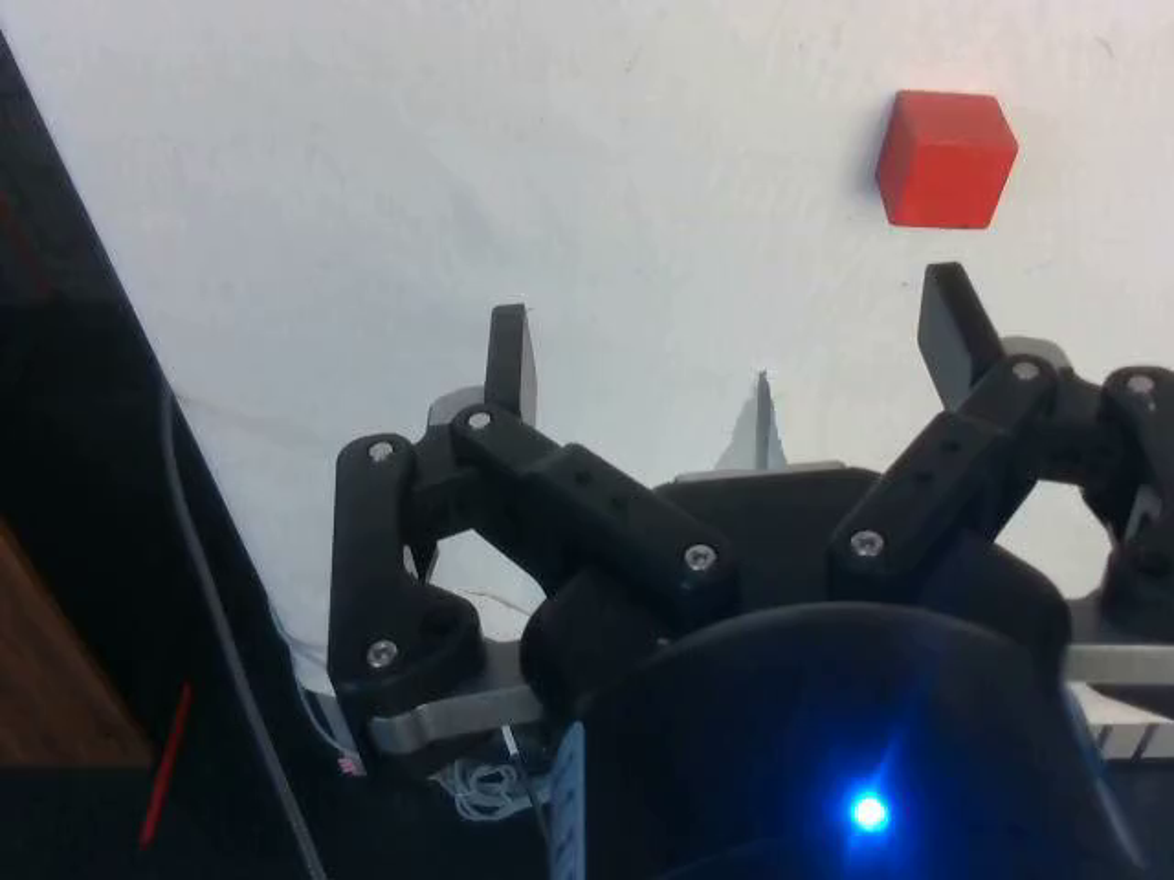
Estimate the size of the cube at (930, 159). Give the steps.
Actual size ~ 7.0 cm
Opposite edges: (878, 156), (1014, 165)
Size in pixels = sqrt((1014 - 878)**2 + (165 - 156)**2) = 136 px
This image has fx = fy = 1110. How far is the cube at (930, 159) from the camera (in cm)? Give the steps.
Distance = focal length * actual size / size in pixels = 1110 * 7.0 / 136 = 57.1 cm
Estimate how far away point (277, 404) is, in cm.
73.0
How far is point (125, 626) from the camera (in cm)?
117.2
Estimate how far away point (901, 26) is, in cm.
54.0
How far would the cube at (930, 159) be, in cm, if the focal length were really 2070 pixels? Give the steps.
Distance = focal length * actual size / size in pixels = 2070 * 7.0 / 136 = 106.5 cm
